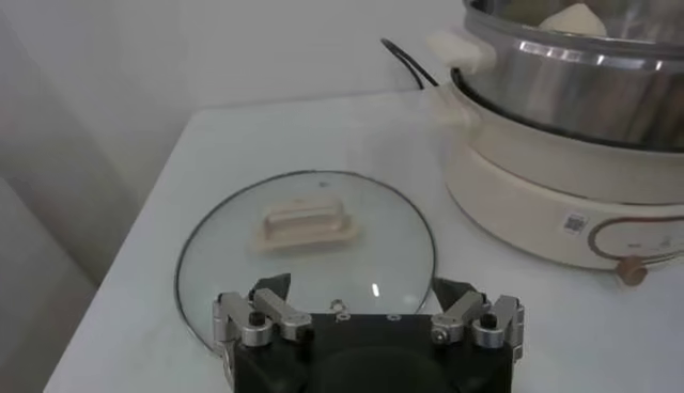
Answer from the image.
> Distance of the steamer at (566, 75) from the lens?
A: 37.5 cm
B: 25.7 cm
B
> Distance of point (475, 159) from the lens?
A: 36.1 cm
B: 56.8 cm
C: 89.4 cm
A
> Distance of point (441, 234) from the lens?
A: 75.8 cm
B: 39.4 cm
B
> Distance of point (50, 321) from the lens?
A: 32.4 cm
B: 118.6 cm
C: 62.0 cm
C
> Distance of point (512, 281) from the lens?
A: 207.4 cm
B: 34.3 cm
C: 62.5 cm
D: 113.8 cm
B
